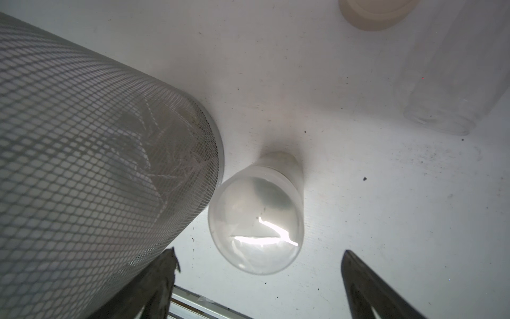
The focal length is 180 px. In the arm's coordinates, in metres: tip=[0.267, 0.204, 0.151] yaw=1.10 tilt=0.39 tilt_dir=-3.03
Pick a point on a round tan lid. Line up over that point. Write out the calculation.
Round tan lid: at (370, 15)
Going straight down, the gripper lands at: (264, 240)
Gap right in the image ~ 0.085 m
Gap up in the image ~ 0.172 m
Image right, in the arm's axes = (cos(yaw), sin(yaw)) = (cos(1.10), sin(1.10)) = (0.454, 0.891)
Image up, in the arm's axes = (-sin(yaw), cos(yaw)) = (-0.891, 0.454)
Move = gap right * image right + gap up * image up = 0.085 * (0.454, 0.891) + 0.172 * (-0.891, 0.454) = (-0.115, 0.154) m
Target = tip + move = (0.267, 0.204) + (-0.115, 0.154) = (0.152, 0.358) m
Length of the move = sqrt((-0.115)**2 + 0.154**2) = 0.192 m
Already lined up (within 0.02 m)? 0.192 >= 0.02, so no
